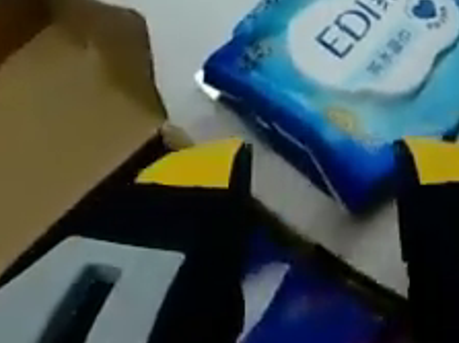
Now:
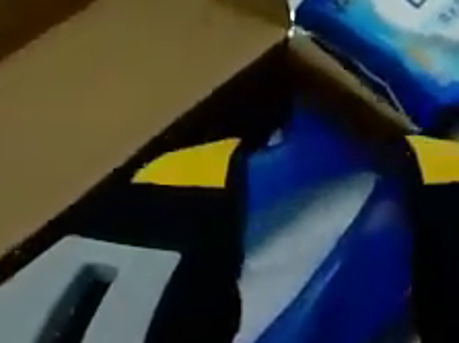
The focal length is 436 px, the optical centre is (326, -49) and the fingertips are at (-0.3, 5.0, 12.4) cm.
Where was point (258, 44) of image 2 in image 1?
[140, 131]
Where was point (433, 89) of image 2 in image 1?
[358, 158]
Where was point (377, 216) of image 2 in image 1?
[292, 308]
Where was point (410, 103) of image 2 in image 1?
[334, 175]
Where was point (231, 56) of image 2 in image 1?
[123, 138]
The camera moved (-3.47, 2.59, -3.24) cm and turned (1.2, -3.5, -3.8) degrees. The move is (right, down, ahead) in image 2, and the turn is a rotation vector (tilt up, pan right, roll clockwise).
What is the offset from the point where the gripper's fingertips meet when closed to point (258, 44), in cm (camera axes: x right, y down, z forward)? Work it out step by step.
In image 1: (140, 131)
Lens distortion: too large to triangulate
Depth by eye ≈ 16.2 cm
Right of the camera ≈ -2.6 cm
Down from the camera ≈ 3.6 cm
From the fingertips = (right, down, depth) - fingertips = (-2.6, 3.6, 16.2) - (-0.3, 5.0, 12.4) = (-2.3, -1.4, 3.8) cm
Would closing now pinch that exact spot? no
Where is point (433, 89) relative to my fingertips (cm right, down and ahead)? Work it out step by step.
In image 1: (358, 158)
Lens distortion: too large to triangulate
Depth by eye ≈ 20.2 cm
Right of the camera ≈ 5.2 cm
Down from the camera ≈ 6.8 cm
From the fingertips = (right, down, depth) - fingertips = (5.2, 6.8, 20.2) - (-0.3, 5.0, 12.4) = (5.5, 1.8, 7.8) cm
Would closing now pinch that exact spot? no
